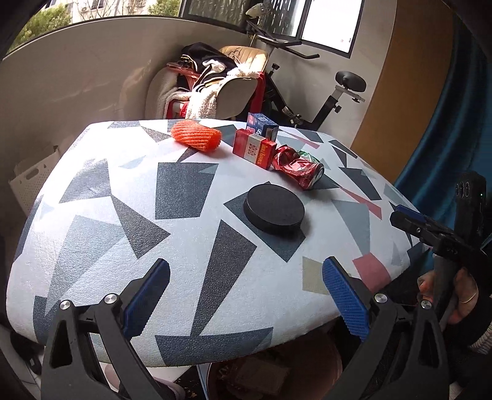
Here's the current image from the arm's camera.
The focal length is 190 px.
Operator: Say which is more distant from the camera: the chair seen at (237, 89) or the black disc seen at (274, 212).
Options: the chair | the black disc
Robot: the chair
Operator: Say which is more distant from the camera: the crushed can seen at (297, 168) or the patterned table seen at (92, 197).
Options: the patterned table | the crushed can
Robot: the crushed can
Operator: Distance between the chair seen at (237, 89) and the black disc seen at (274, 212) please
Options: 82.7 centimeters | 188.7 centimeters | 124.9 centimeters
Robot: 82.7 centimeters
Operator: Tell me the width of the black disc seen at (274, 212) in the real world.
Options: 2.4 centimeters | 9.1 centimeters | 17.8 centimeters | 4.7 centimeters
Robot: 9.1 centimeters
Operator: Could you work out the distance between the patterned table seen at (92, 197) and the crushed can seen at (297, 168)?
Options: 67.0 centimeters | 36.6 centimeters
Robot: 36.6 centimeters
